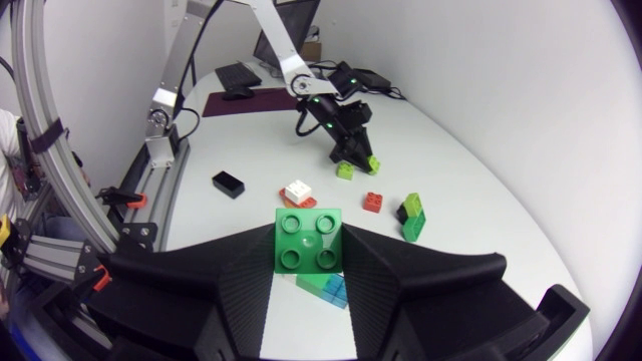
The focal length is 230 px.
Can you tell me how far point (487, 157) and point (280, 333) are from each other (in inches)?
30.53

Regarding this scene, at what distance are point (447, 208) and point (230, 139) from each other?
0.561m

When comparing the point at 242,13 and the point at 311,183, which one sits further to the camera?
the point at 242,13

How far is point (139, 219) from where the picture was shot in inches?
11.55

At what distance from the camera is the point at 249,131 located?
61.8 cm

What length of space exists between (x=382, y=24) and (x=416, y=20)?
306 mm

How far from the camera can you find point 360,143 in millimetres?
499

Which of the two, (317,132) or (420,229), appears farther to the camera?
(317,132)

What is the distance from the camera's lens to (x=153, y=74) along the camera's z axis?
1.867 meters

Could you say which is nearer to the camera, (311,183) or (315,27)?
(311,183)

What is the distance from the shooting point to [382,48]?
112.1cm

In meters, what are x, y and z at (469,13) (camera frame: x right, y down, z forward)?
(0.557, -0.550, 0.516)

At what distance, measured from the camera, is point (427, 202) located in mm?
449

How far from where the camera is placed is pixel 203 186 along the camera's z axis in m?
0.431

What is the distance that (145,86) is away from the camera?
5.680 feet

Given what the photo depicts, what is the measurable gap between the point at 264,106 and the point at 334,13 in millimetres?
1496

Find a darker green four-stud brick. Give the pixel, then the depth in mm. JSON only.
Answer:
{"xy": [309, 239], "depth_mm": 99}

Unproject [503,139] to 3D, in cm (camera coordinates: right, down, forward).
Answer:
(60.3, -9.2, 53.1)
